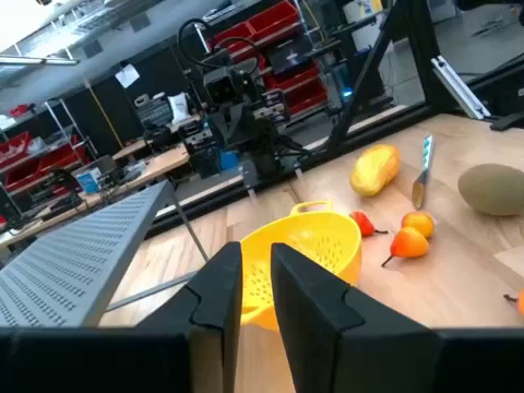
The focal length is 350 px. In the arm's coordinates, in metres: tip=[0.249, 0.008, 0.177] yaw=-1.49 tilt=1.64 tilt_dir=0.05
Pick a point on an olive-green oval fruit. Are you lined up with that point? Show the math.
Olive-green oval fruit: at (498, 190)
Going straight down, the gripper lands: below the picture
Offset right in the picture ≈ 0.222 m
Offset up in the picture ≈ 0.236 m
Picture right, in the arm's axes = (cos(yaw), sin(yaw)) = (cos(-1.49), sin(-1.49)) = (0.081, -0.997)
Picture up, in the arm's axes = (-sin(yaw), cos(yaw)) = (0.997, 0.081)
Move = offset right × picture right + offset up × picture up = 0.222 × (0.081, -0.997) + 0.236 × (0.997, 0.081) = (0.253, -0.202) m
New position = tip + move = (0.249, 0.008) + (0.253, -0.202) = (0.502, -0.194) m
Length of the move = √(0.253² + (-0.202)²) = 0.324 m
Lined up (within 0.02 m)? 0.324 ≥ 0.02, so no
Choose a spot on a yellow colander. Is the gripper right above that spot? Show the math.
Yellow colander: at (321, 233)
Going straight down, the gripper lands: below the picture
Offset right in the picture ≈ 0.049 m
Offset up in the picture ≈ 0.264 m
Picture right, in the arm's axes = (cos(yaw), sin(yaw)) = (cos(-1.49), sin(-1.49)) = (0.081, -0.997)
Picture up, in the arm's axes = (-sin(yaw), cos(yaw)) = (0.997, 0.081)
Move = offset right × picture right + offset up × picture up = 0.049 × (0.081, -0.997) + 0.264 × (0.997, 0.081) = (0.267, -0.027) m
New position = tip + move = (0.249, 0.008) + (0.267, -0.027) = (0.516, -0.019) m
Length of the move = √(0.267² + (-0.027)²) = 0.268 m
Lined up (within 0.02 m)? 0.268 ≥ 0.02, so no
